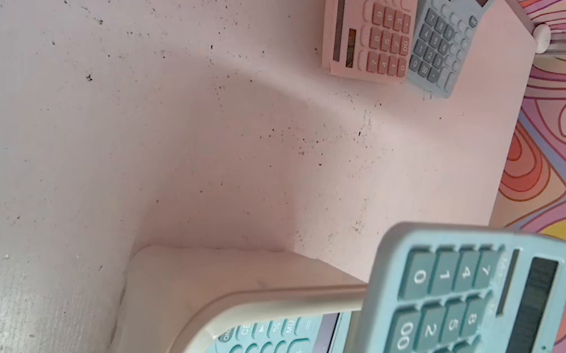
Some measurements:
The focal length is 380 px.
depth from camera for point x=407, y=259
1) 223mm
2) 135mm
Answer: 2) 135mm
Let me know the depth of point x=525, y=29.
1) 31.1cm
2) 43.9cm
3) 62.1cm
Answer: 3) 62.1cm
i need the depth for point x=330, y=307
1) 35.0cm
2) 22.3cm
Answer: 2) 22.3cm
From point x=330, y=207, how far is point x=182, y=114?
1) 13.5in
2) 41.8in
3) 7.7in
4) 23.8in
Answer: 3) 7.7in
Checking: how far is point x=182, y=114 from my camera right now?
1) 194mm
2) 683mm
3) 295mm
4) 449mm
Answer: 3) 295mm
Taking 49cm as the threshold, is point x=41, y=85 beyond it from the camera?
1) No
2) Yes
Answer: 1) No
